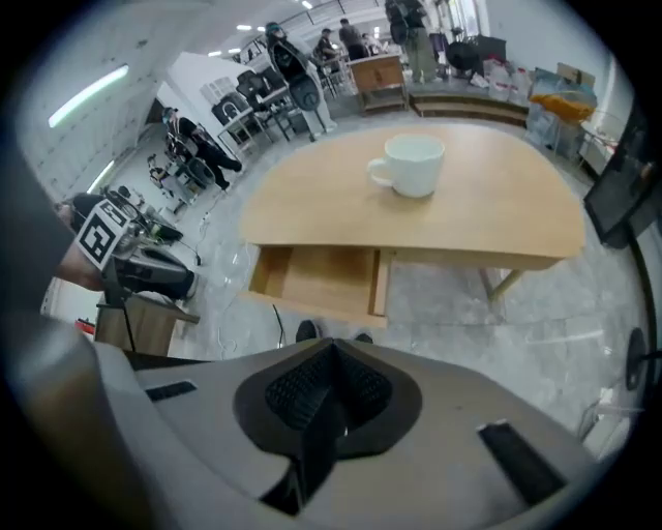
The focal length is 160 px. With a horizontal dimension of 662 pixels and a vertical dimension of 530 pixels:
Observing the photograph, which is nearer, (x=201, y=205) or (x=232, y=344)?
(x=232, y=344)

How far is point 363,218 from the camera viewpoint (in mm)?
306

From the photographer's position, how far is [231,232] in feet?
4.83

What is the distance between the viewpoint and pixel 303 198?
0.41 m

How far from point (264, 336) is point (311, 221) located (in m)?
0.78

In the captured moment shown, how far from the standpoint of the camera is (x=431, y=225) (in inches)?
9.56

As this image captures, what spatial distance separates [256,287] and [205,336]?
1089 mm

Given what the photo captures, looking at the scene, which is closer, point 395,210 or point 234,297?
point 395,210

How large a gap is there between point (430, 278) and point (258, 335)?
3.209ft

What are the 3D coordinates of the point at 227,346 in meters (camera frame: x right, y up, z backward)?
(-0.698, -0.604, -0.860)

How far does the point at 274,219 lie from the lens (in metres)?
0.42

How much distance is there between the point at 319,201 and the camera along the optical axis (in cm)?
38.2

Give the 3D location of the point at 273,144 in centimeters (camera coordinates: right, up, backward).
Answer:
(-110.2, 219.3, -255.8)

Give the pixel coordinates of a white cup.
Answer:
(413,167)

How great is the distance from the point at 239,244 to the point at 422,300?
144.2cm

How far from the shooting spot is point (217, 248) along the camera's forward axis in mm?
1439

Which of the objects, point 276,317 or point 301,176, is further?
point 276,317

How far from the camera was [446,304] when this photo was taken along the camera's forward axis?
567mm
